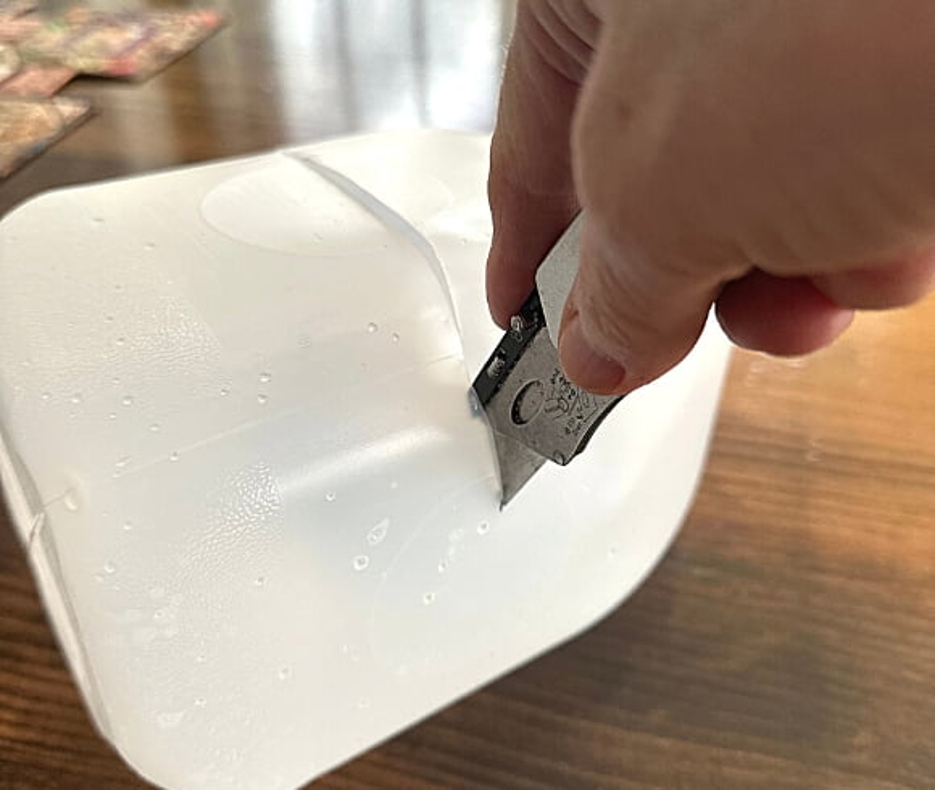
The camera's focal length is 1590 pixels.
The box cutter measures 3.0 cm across.
